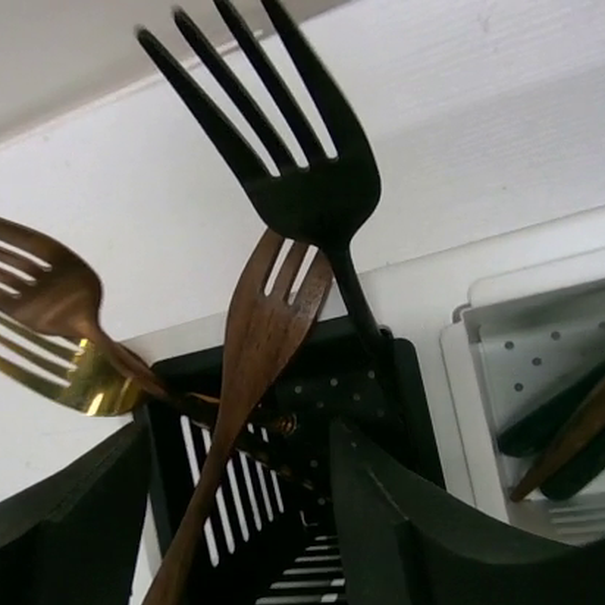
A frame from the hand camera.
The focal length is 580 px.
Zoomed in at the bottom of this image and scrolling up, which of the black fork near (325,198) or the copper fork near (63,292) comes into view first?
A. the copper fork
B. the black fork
A.
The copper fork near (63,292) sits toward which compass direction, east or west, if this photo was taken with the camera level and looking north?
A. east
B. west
B.
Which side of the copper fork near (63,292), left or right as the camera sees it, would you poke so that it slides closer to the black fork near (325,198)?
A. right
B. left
B.
